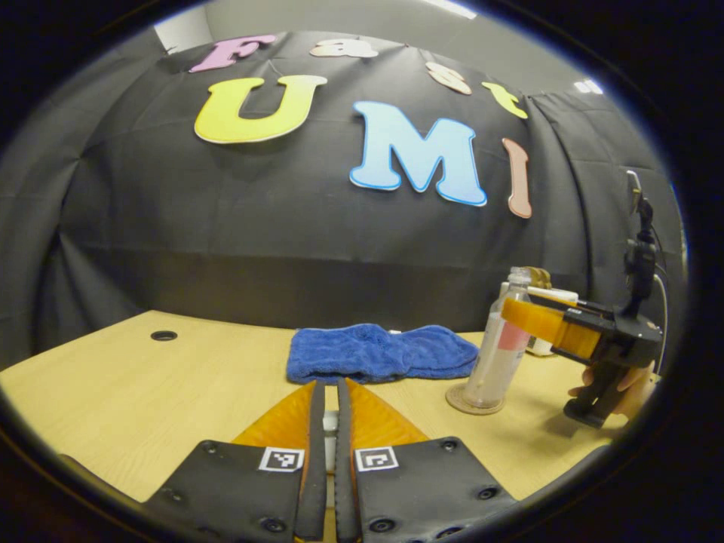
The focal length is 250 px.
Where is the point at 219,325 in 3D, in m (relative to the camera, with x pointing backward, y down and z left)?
(-0.493, 0.148, 0.337)

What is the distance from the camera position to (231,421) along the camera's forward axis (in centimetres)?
19.4

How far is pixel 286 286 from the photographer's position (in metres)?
0.53

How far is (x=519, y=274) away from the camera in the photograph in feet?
0.87

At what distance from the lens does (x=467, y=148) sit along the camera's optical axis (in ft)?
2.06

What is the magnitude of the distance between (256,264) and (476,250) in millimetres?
595

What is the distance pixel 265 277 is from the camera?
0.52 metres

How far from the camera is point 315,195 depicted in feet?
1.73

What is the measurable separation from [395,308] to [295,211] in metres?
0.37

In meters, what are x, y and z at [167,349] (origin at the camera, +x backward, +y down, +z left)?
(-0.308, 0.162, 0.346)

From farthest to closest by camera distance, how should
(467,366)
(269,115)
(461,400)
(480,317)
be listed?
(480,317) → (269,115) → (467,366) → (461,400)

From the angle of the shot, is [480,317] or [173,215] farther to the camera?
[480,317]

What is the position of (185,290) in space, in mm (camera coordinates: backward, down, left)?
(-470, 51, 425)

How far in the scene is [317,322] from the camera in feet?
1.85

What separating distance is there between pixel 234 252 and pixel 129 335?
1.082 feet

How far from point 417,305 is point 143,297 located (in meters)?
0.75

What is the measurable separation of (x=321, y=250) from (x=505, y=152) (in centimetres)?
79.1

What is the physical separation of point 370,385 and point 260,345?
9.46 inches

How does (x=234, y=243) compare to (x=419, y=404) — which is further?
(x=234, y=243)

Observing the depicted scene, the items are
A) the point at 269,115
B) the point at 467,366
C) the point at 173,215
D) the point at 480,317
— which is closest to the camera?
the point at 467,366

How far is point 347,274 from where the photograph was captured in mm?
566

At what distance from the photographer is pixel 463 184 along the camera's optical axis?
24.58 inches
